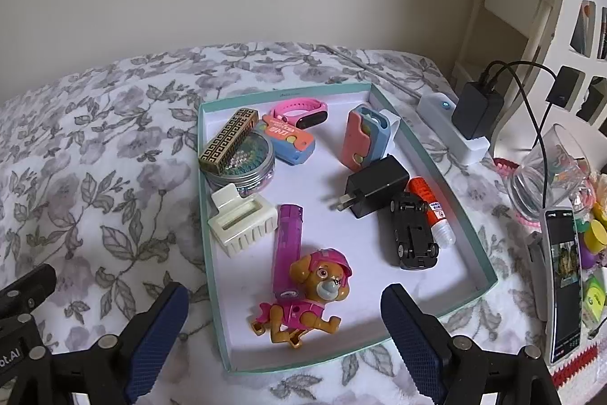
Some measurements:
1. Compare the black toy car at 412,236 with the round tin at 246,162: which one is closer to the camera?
the black toy car
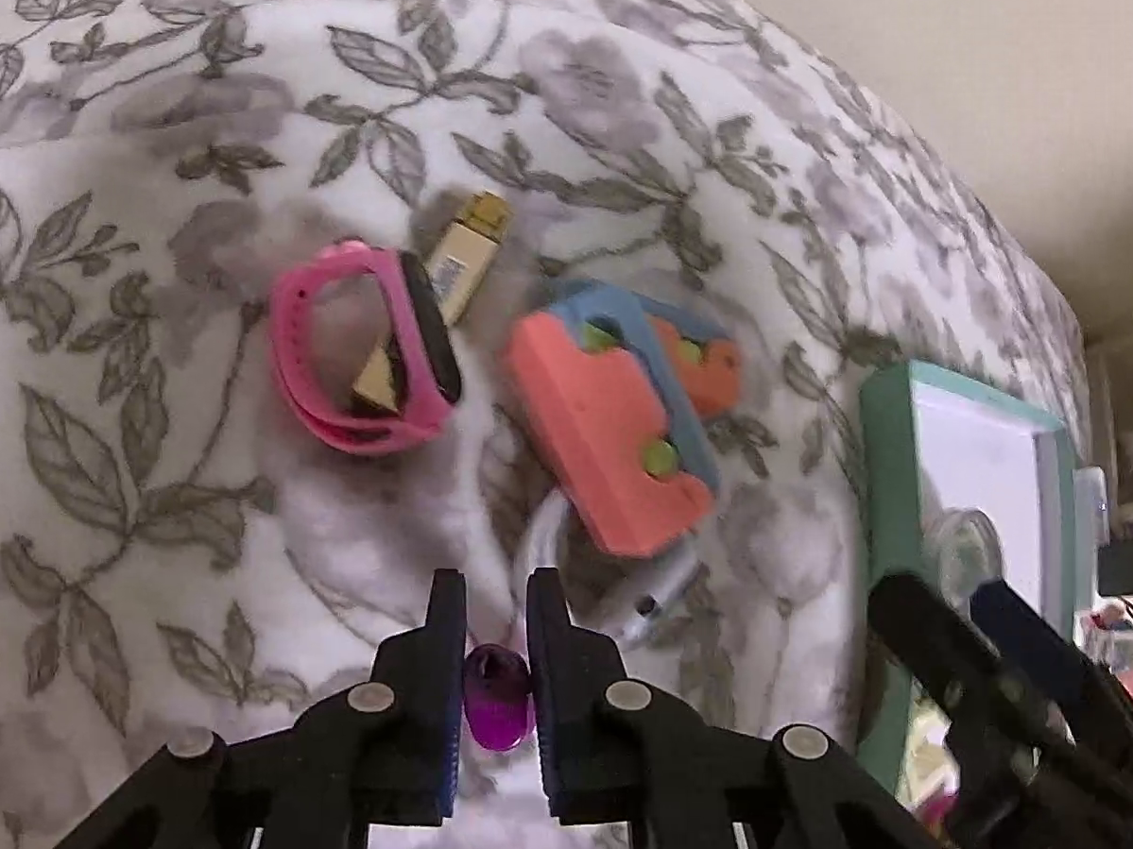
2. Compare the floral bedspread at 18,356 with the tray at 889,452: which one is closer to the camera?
the floral bedspread
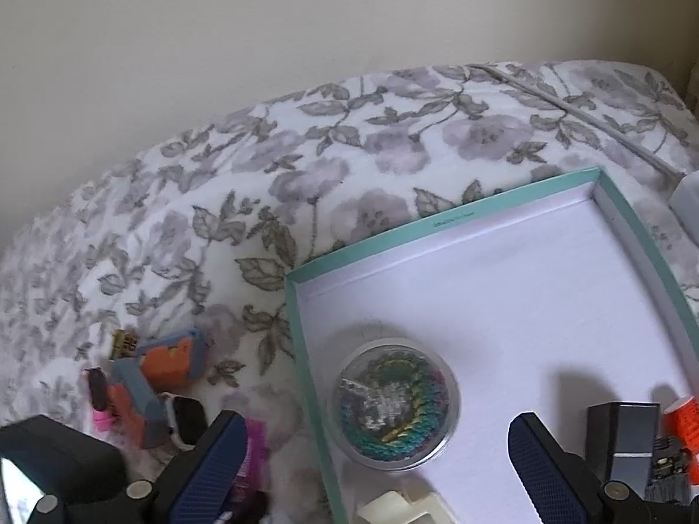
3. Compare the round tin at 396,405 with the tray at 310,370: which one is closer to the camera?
the round tin
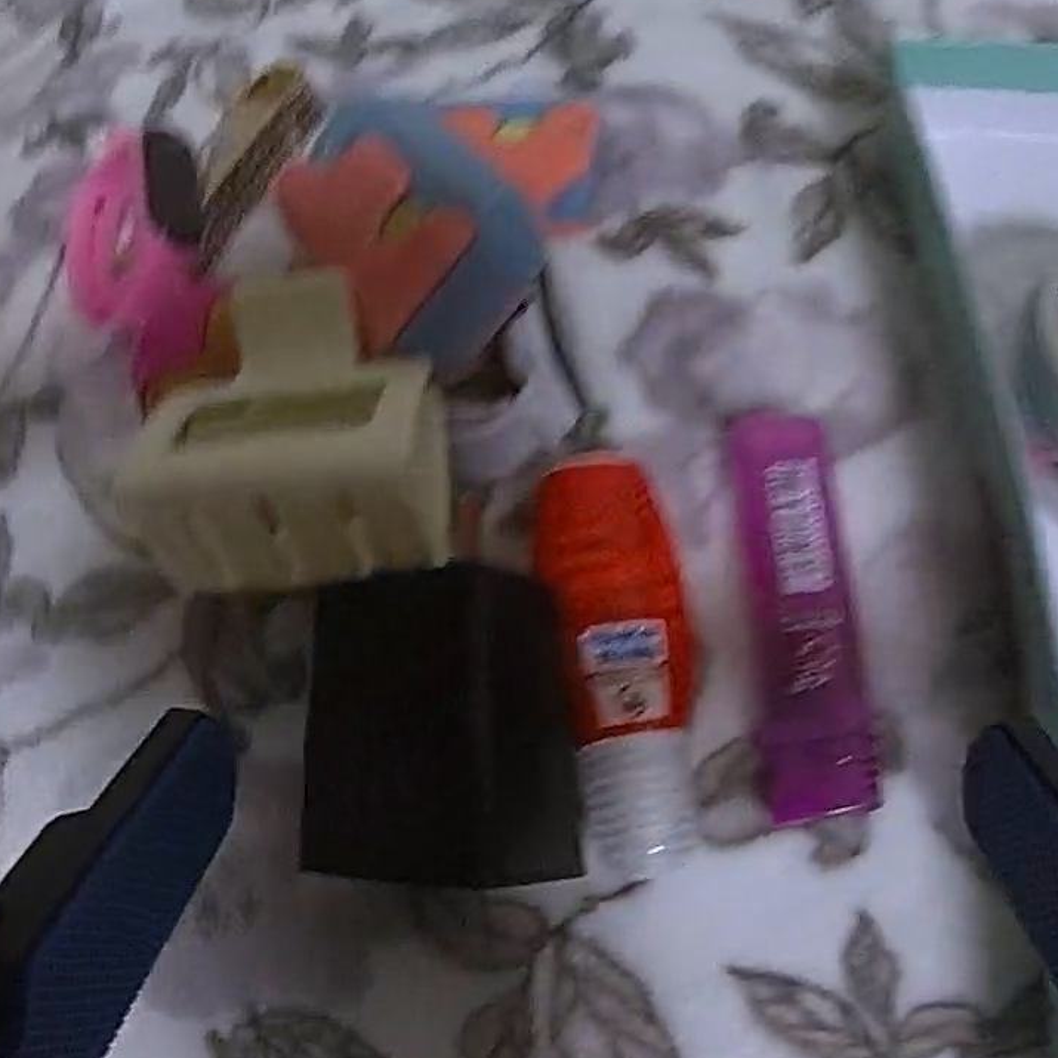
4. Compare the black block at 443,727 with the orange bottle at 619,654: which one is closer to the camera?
the black block
